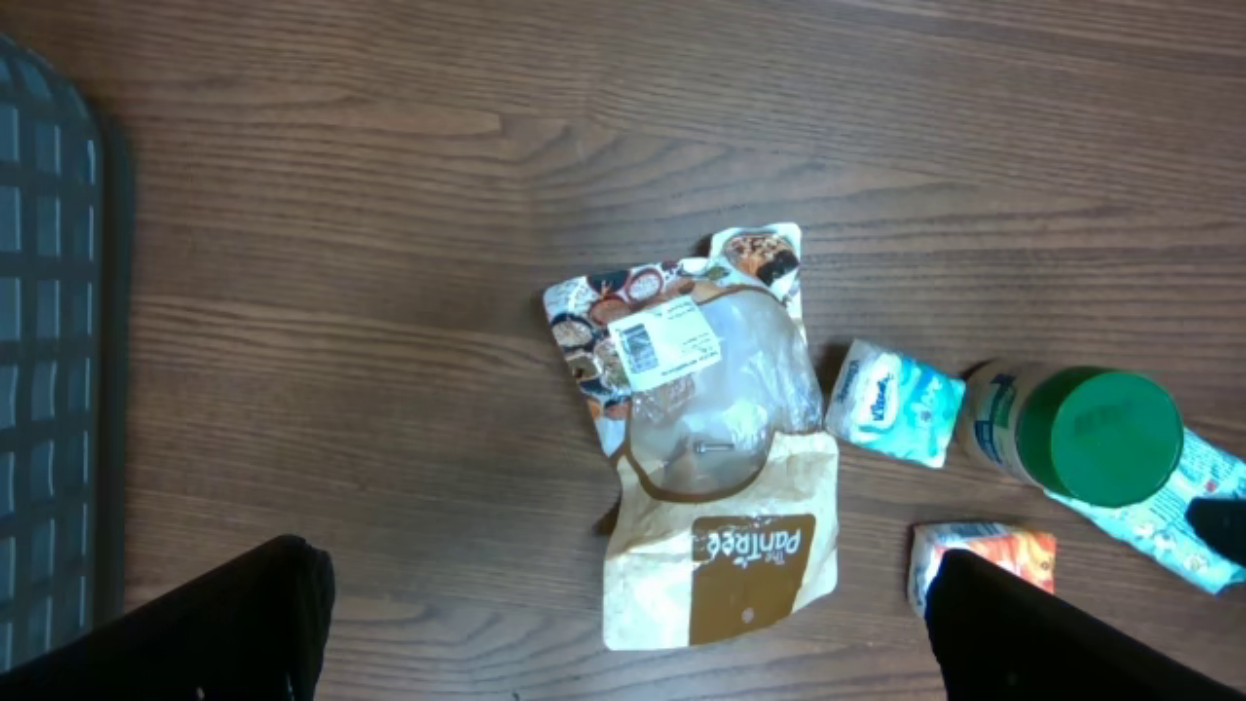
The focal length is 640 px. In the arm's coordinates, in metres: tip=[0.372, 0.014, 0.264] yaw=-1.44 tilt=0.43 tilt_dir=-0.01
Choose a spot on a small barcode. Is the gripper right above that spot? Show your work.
Small barcode: pixel (643, 359)
Spot straight below the gripper: (594, 401)
Gap right in the picture ≈ 0.024 m
Gap up in the picture ≈ 0.023 m
Picture right, in the arm's axes = (cos(yaw), sin(yaw)) = (cos(-1.44), sin(-1.44)) = (0.130, -0.991)
Picture up, in the arm's axes = (-sin(yaw), cos(yaw)) = (0.991, 0.130)
Move = gap right × picture right + gap up × picture up = 0.024 × (0.130, -0.991) + 0.023 × (0.991, 0.130) = (0.026, -0.021) m
New position = tip + move = (0.372, 0.014) + (0.026, -0.021) = (0.398, -0.007) m
Length of the move = √(0.026² + (-0.021)²) = 0.033 m
Lined up (within 0.02 m)? 0.033 ≥ 0.02, so no
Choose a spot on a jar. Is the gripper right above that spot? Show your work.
Jar: pixel (1075, 427)
Spot straight below the gripper: (594, 401)
Gap right in the picture ≈ 0.224 m
Gap up in the picture ≈ -0.005 m
Picture right, in the arm's axes = (cos(yaw), sin(yaw)) = (cos(-1.44), sin(-1.44)) = (0.130, -0.991)
Picture up, in the arm's axes = (-sin(yaw), cos(yaw)) = (0.991, 0.130)
Move = gap right × picture right + gap up × picture up = 0.224 × (0.130, -0.991) + (-0.005) × (0.991, 0.130) = (0.024, -0.223) m
New position = tip + move = (0.372, 0.014) + (0.024, -0.223) = (0.396, -0.209) m
Length of the move = √(0.024² + (-0.223)²) = 0.224 m
Lined up (within 0.02 m)? 0.224 ≥ 0.02, so no
